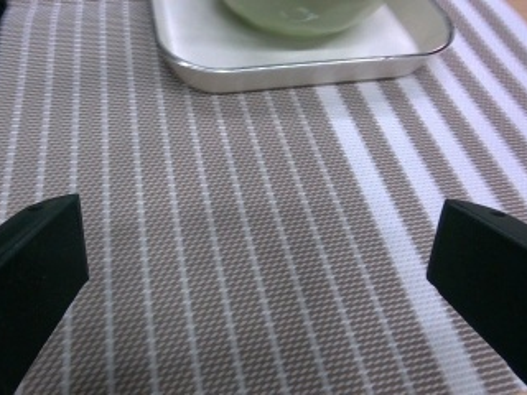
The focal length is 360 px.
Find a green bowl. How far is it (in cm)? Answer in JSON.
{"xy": [300, 18], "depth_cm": 17.6}
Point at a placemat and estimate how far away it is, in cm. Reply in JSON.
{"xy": [264, 195], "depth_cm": 14.4}
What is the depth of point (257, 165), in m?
0.15
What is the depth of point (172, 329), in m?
0.12
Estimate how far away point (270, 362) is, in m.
0.11
